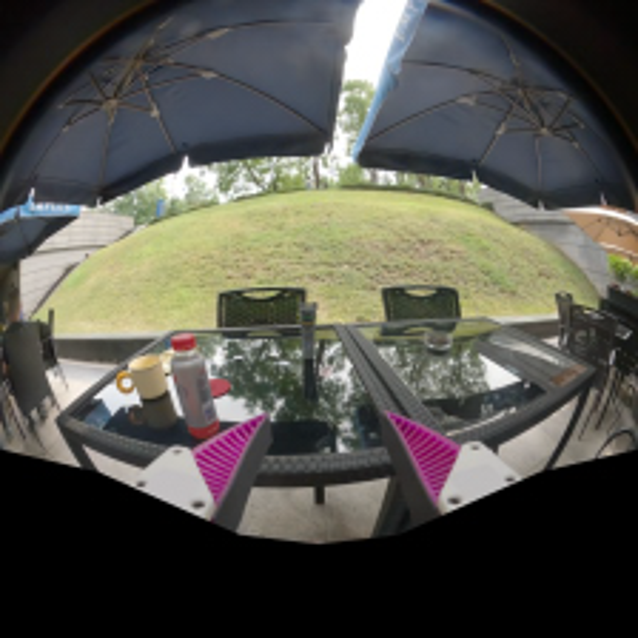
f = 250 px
### Depth reading at pixel (169, 206)? Use meters. Tell me briefly.
About 4.56 m from the camera.

### Depth to the counter seen at (314, 400), please. Use meters. Tell me briefly.
Roughly 0.50 m.

### What's the distance to the bottle seen at (192, 380) from the camera position? Use meters. Tell me briefly.
Roughly 0.33 m.

### Find the depth of pixel (252, 220). Use meters. Answer in a sentence.
Pixel (252, 220) sits about 4.50 m away.

### Depth order question: does pixel (346, 360) come after the grass hill seen at (314, 252) going away from the camera? True or false?
False.

### distance the counter seen at (314, 400) and the grass hill seen at (314, 252)
Use meters. Tell me briefly.
About 3.76 m.

### Pixel (183, 314) or pixel (391, 234): which one is nearer the camera? Answer in a sentence.
The nearer one is pixel (183, 314).

